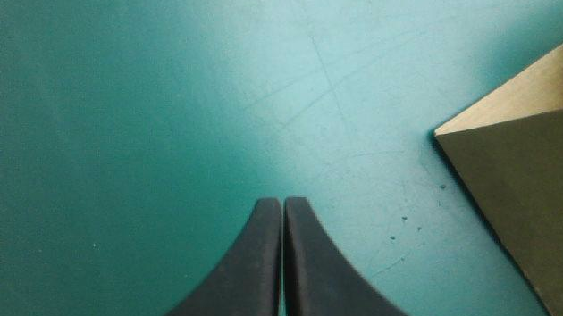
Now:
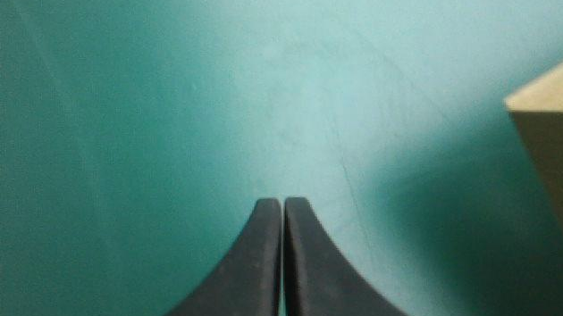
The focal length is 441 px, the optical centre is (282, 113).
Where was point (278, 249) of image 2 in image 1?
on the gripper
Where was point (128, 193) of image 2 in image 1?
[86, 96]
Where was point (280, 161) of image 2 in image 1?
[247, 47]
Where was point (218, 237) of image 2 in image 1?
[190, 133]
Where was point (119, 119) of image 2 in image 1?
[62, 16]
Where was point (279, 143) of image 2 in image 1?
[245, 28]
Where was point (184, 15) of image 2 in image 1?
out of view
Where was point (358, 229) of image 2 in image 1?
[337, 111]
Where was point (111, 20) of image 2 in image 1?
out of view
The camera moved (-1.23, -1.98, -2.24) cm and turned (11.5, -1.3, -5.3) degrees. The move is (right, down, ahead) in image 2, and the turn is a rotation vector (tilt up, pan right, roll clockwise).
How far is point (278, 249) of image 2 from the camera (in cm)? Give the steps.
Same point in image 1: it moves with the camera, so can't triangulate
Depth ≈ 9.2 cm
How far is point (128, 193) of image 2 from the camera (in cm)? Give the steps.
Same point in image 1: (86, 96)
Lens distortion: small
Without the rotation = (86, 96) rotated by (-11.5, 1.3, 5.3) degrees = (95, 167)
Parallax in x = 95 − 128 = -33 px
Pixels from centre = 95 − 282 = -187 px
Depth = (focal length × move right − pixels from centre × move ahead) ÷ parallax = (441 × (-1.23) − (-187) × (-2.24)) ÷ (-33) = (-542.43 − 418.88) ÷ (-33) = -961.31 ÷ (-33) = 29.1 cm
